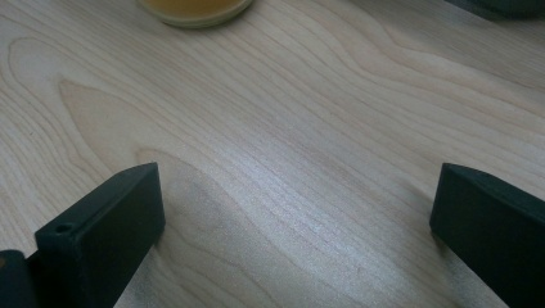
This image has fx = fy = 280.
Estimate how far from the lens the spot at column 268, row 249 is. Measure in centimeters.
9.7 cm

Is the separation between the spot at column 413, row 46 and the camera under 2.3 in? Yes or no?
no

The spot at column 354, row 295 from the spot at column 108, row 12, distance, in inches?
7.4 in

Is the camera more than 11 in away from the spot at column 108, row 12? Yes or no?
no

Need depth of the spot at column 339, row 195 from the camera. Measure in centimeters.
10.6 cm

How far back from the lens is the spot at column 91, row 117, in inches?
4.9 in

